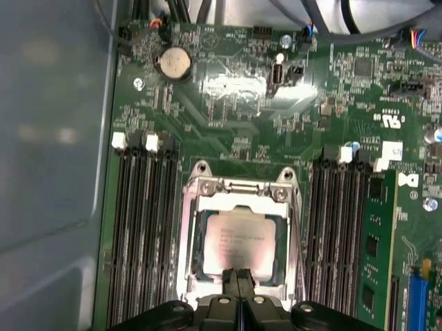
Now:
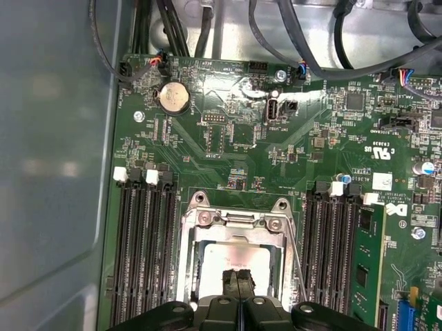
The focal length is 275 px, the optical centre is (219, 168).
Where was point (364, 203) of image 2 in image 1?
[375, 170]
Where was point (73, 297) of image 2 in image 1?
[69, 267]
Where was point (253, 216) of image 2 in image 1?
[257, 186]
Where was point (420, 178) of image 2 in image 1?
[432, 147]
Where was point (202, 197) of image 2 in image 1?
[204, 167]
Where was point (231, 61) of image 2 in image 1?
[233, 27]
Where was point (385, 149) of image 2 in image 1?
[395, 117]
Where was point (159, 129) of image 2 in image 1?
[160, 98]
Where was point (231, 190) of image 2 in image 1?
[234, 159]
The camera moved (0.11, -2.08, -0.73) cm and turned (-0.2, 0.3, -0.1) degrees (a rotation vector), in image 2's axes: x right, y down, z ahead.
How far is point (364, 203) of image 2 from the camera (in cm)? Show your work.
In image 1: (375, 170)
Lens distortion: small
Without the rotation = (375, 170) rotated by (0.2, -0.3, 0.1) degrees = (373, 169)
Parallax in y = 169 - 203 = -34 px
Pixels from centre = 169 - 168 = 1 px
Depth = (focal length * move down - pixels from centre * move ahead) / parallax = (275 * (-2.08) - 1 * (-0.73)) / (-34) = (-572 - (-0.73)) / (-34) = -571.27 / (-34) = 16.8 cm
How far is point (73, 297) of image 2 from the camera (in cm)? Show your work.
In image 1: (69, 267)
Lens distortion: small
Without the rotation = (69, 267) rotated by (0.2, -0.3, 0.1) degrees = (67, 266)
Parallax in y = 266 - 297 = -31 px
Pixels from centre = 266 - 168 = 98 px
Depth = (focal length * move down - pixels from centre * move ahead) / parallax = (275 * (-2.08) - 98 * (-0.73)) / (-31) = (-572 - (-71.54)) / (-31) = -500.46 / (-31) = 16.1 cm
